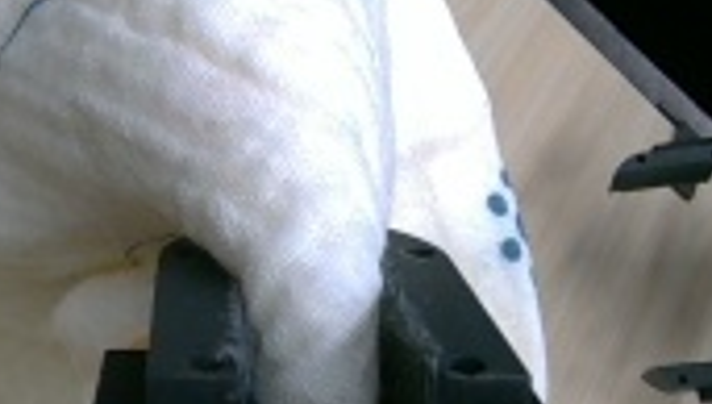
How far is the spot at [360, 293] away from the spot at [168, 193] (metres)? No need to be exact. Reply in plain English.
The real-world distance between the spot at [360, 293] and the spot at [168, 193] is approximately 0.02 m.
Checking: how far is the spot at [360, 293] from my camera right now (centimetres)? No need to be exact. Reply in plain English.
The spot at [360, 293] is at a depth of 9 cm.
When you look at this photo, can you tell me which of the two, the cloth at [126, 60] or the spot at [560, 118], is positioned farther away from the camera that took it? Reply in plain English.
Comparing the spot at [560, 118] and the cloth at [126, 60], the more distant object is the spot at [560, 118].
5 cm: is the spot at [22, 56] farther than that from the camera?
yes
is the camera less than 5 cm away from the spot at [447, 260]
no
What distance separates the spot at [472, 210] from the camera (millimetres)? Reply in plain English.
The spot at [472, 210] lies at roughly 124 mm from the camera.
